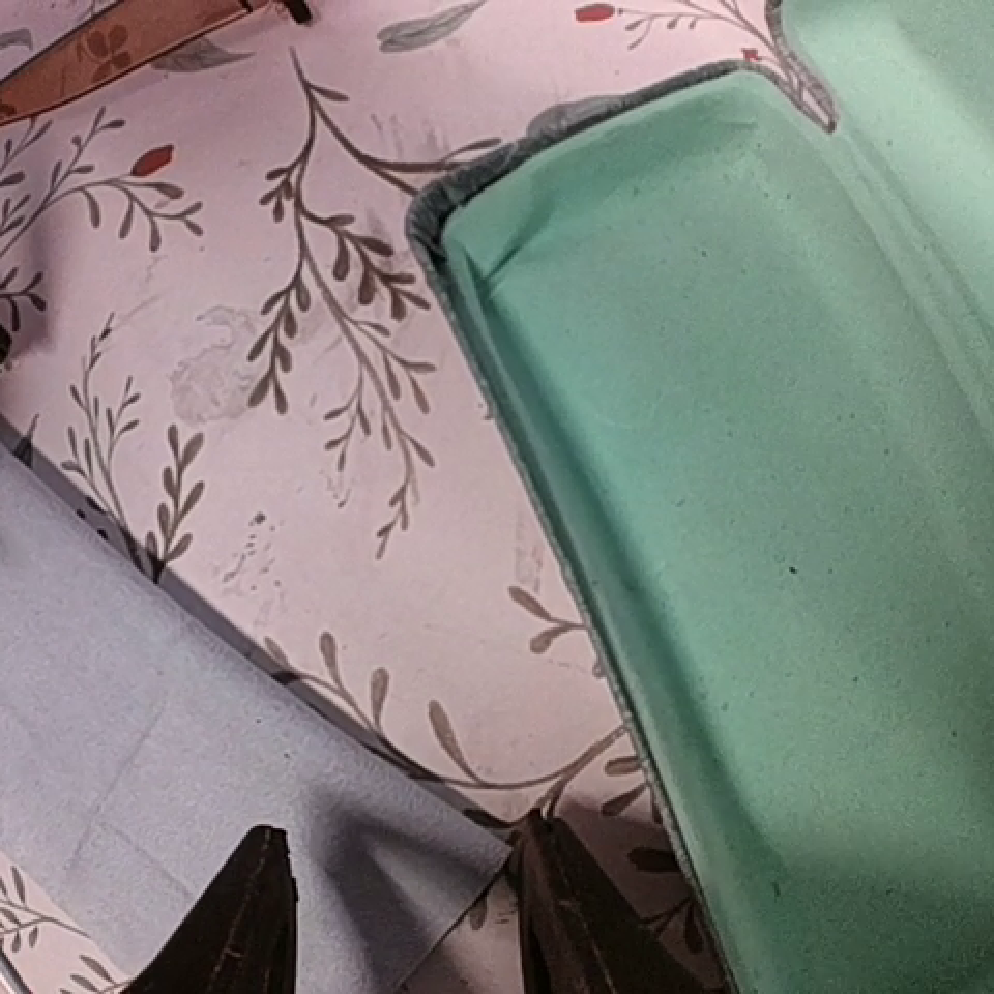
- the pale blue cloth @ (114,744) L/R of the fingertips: left
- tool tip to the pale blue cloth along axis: 25 millimetres
